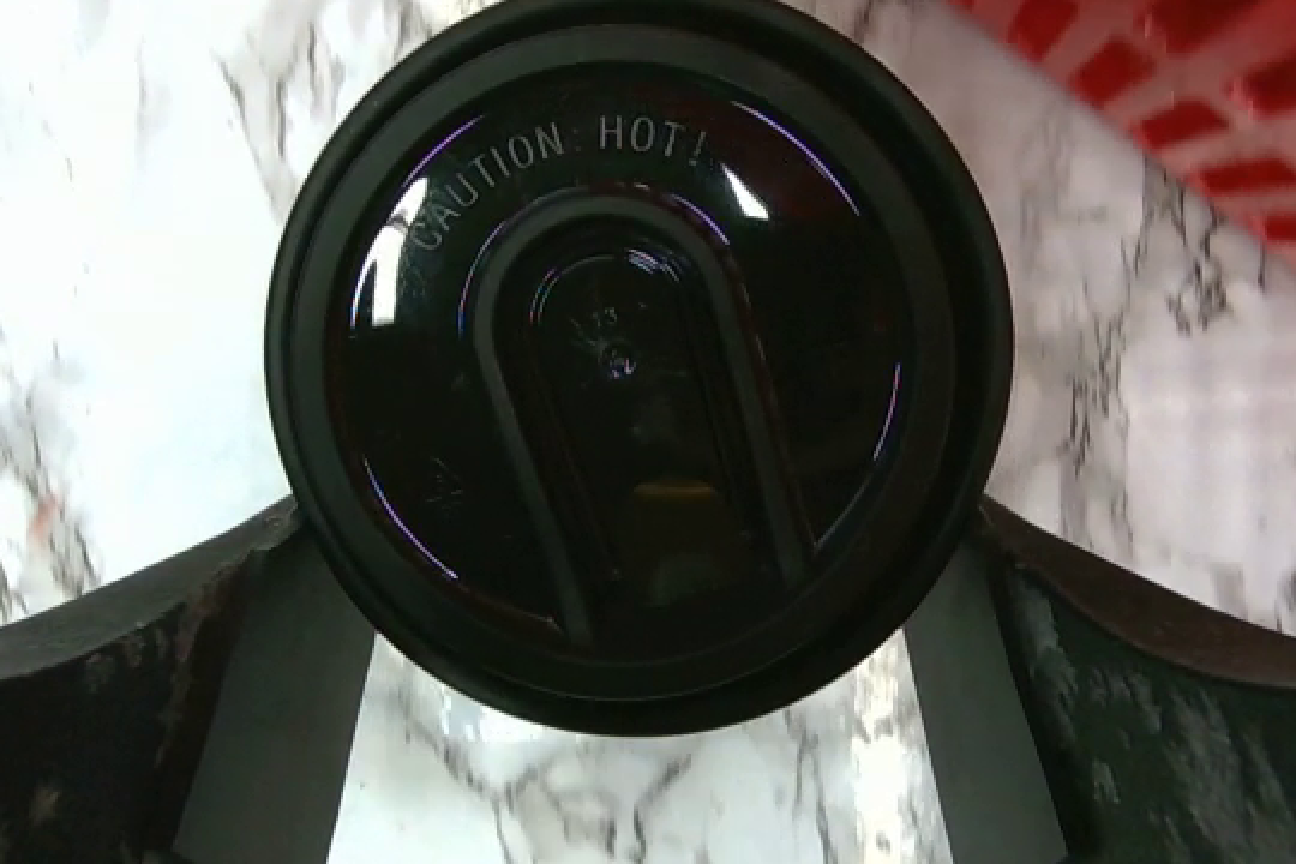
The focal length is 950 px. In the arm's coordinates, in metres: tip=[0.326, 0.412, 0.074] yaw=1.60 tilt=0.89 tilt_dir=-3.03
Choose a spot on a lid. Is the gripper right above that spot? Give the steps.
Lid: pixel (637, 385)
Where the gripper would land: (640, 480)
Offset right in the picture ≈ 0.006 m
Offset up in the picture ≈ 0.016 m
Picture right, in the arm's axes = (cos(yaw), sin(yaw)) = (cos(1.60), sin(1.60)) = (-0.029, 1.000)
Picture up, in the arm's axes = (-sin(yaw), cos(yaw)) = (-1.000, -0.029)
Move = offset right × picture right + offset up × picture up = 0.006 × (-0.029, 1.000) + 0.016 × (-1.000, -0.029) = (-0.016, 0.006) m
New position = tip + move = (0.326, 0.412) + (-0.016, 0.006) = (0.310, 0.418) m
Length of the move = √((-0.016)² + 0.006²) = 0.017 m
Lined up (within 0.02 m)? 0.017 < 0.02, so yes
